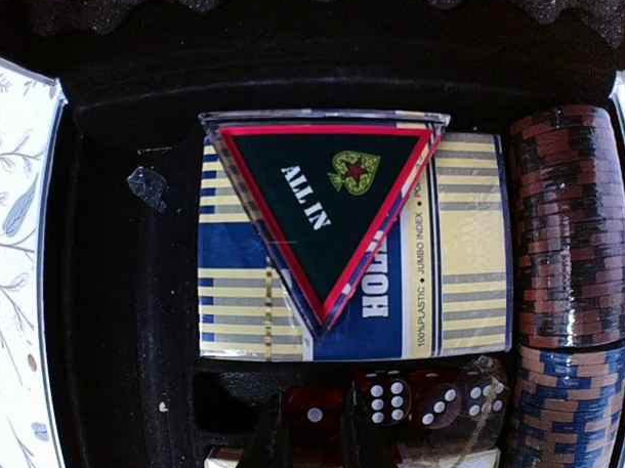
Input: At what distance from the camera does the point at [129, 389] appear? I need it in millimetres. No need to be exact.
Output: 107 millimetres
Input: From the camera, how far is the point at [523, 42]? I need it in millimetres. No need to be exact.
Output: 80 millimetres
Input: Estimate the true distance between the point at [79, 190] and the point at [323, 70]. I need it in millimetres. No need to be exact.
Output: 87 millimetres
Input: Give the depth of the point at [79, 190] relative to the camera. I need it in millimetres. No need to be exact.
Output: 99 millimetres
Input: Guess how far the point at [323, 70] is from the lens. I need it in millimetres. No need to be exact.
Output: 84 millimetres
Input: Where along the depth axis is the point at [331, 235], counting from the camera? I need it in millimetres. No need to be exact.
Output: 90 millimetres
Input: At what distance from the camera does the point at [183, 125] appear? I need it in millimetres. No need to be exact.
Output: 103 millimetres
Input: Depth of the point at [477, 246] from the viewer? I need it in millimetres. No need to be exact.
Output: 91 millimetres
